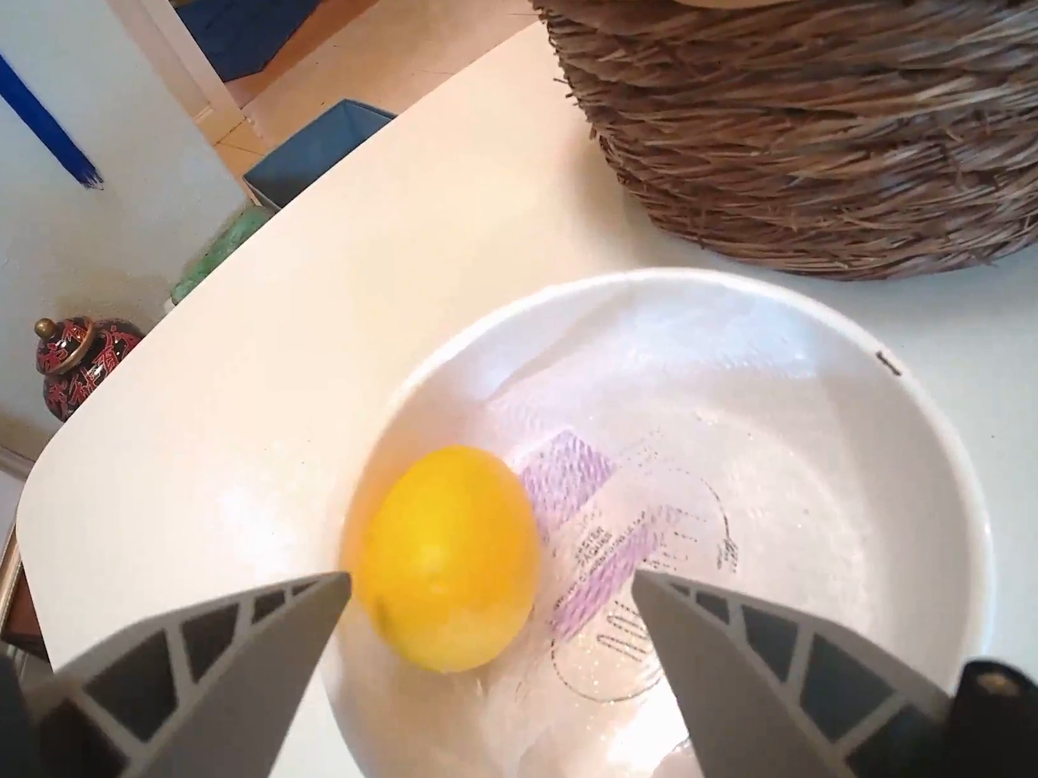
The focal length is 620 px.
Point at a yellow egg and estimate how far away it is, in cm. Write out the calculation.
Location: (447, 569)
Endpoints: (389, 642), (518, 480)
Apparent size = √((518 − 389)² + (642 − 480)²) = 207 px
Real size ≈ 4.8 cm
Distance = focal length × real size ÷ apparent size = 620 × 4.8 ÷ 207 = 14.4 cm
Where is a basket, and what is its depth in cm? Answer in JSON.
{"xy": [833, 68], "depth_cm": 13.2}
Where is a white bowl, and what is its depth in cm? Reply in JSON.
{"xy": [714, 429], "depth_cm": 16.6}
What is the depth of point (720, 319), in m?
0.153
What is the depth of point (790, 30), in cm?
12.7
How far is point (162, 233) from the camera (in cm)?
125.5
